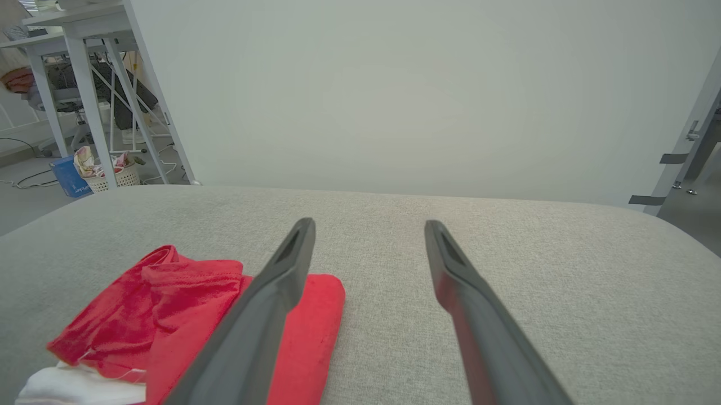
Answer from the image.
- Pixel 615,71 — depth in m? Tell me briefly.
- Close to 0.464 m.
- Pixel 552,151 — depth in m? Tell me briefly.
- Close to 0.560 m.
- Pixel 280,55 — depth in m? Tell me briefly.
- Close to 0.609 m.
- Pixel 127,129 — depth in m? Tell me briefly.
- Close to 2.306 m.
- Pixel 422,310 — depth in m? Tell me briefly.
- Close to 0.250 m.
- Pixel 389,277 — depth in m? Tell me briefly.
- Close to 0.287 m.
